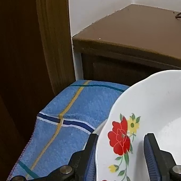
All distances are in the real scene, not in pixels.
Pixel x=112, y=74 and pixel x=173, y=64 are 0.11 m apart.
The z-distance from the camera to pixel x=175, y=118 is 0.14 m.
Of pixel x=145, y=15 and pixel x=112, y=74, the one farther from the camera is pixel x=145, y=15.
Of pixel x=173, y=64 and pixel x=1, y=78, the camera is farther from pixel x=1, y=78.
